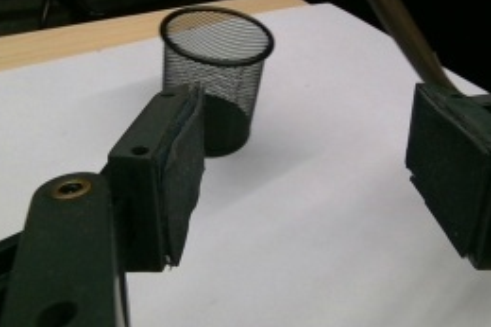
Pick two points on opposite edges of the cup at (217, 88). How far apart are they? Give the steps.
Physical size ≈ 12.6 cm
Edge pixels: (217, 8), (217, 155)
Size in the image = 155 - 8 = 147 px
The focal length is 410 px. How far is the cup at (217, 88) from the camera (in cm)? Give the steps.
Depth = focal length · physical size / size in the image = 410 · 12.6 / 147 = 35.1 cm
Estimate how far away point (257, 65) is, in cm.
31.4
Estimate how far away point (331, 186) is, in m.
0.357
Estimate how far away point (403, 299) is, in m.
0.285
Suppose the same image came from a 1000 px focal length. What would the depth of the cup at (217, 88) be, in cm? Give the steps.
Depth = focal length · physical size / size in the image = 1000 · 12.6 / 147 = 85.7 cm
